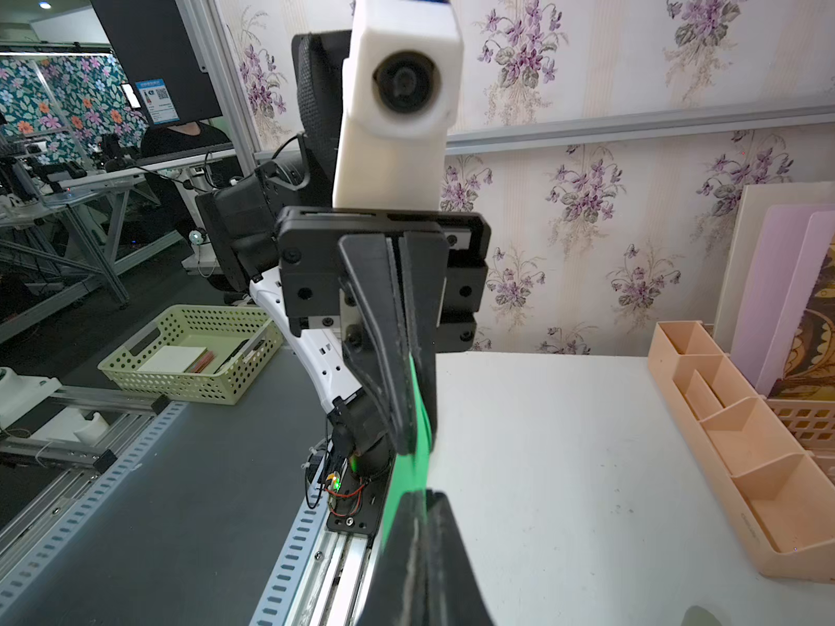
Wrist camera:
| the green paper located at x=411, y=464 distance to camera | 4in. |
